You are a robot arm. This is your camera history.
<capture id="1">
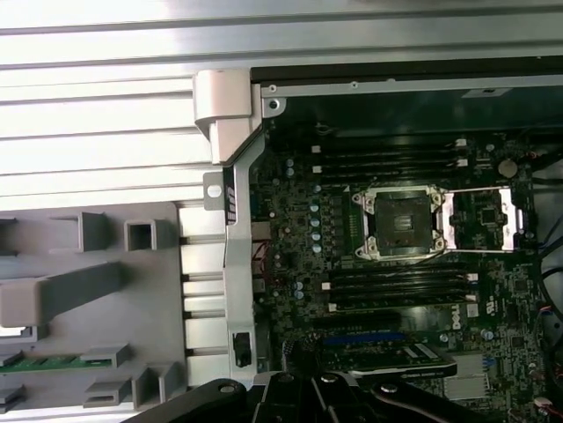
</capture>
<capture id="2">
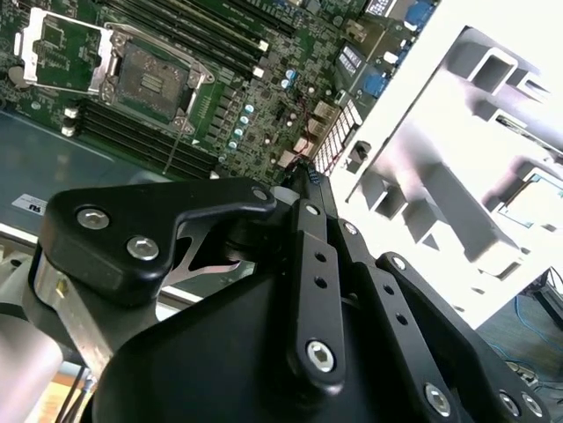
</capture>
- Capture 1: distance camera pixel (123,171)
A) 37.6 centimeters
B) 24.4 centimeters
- A) 37.6 centimeters
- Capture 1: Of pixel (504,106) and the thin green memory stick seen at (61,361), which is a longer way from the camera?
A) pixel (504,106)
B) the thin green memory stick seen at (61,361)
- B) the thin green memory stick seen at (61,361)
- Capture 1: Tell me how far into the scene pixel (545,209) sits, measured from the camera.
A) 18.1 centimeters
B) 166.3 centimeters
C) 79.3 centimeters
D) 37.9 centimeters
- D) 37.9 centimeters
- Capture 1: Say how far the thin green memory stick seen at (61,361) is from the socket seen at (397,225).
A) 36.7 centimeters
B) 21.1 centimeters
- A) 36.7 centimeters
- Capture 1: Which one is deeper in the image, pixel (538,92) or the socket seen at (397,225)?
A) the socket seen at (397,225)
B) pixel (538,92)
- A) the socket seen at (397,225)
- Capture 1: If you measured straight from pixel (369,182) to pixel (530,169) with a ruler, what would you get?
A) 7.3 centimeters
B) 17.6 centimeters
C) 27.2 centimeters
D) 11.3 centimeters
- B) 17.6 centimeters
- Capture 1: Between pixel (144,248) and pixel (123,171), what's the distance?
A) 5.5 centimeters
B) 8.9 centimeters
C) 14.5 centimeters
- B) 8.9 centimeters
